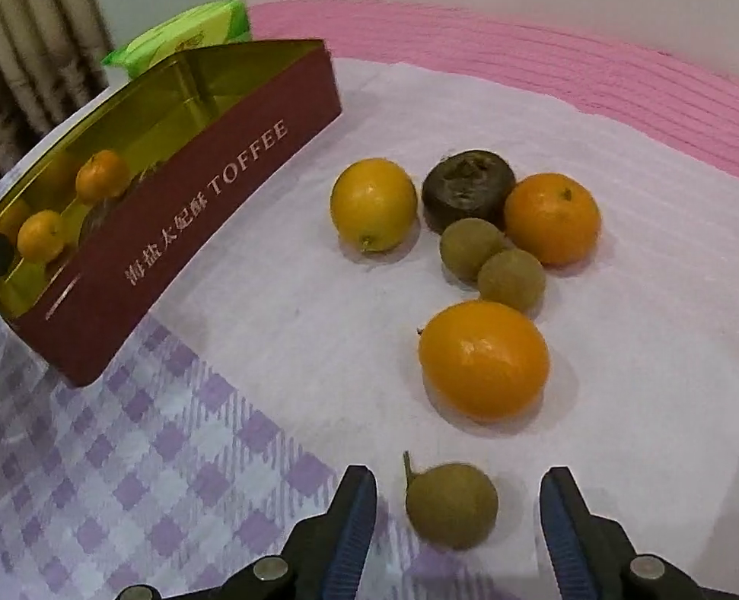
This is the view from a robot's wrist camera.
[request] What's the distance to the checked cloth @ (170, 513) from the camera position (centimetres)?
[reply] Somewhere near 14.6 cm.
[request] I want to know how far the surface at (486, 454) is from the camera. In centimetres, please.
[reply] The surface at (486, 454) sits about 13.9 cm away.
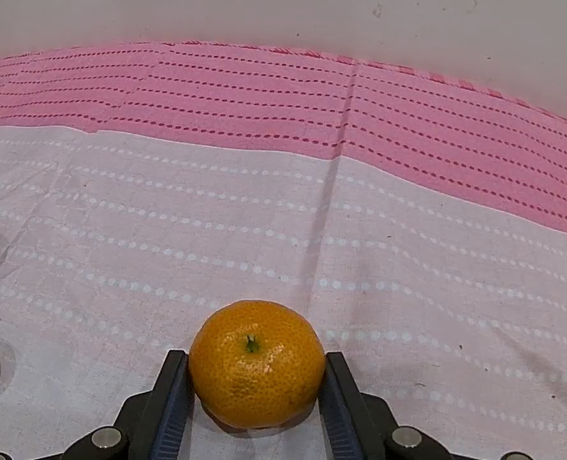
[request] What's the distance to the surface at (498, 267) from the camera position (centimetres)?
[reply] Somewhere near 16.2 cm.
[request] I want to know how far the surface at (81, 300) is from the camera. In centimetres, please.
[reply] The surface at (81, 300) sits about 13.7 cm away.
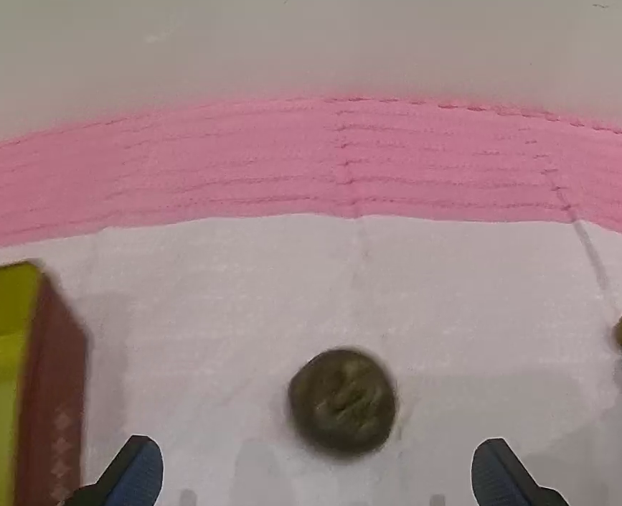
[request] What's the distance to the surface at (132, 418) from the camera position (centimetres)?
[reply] Somewhere near 16.7 cm.
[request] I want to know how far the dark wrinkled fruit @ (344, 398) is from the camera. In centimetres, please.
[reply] The dark wrinkled fruit @ (344, 398) sits about 15.4 cm away.
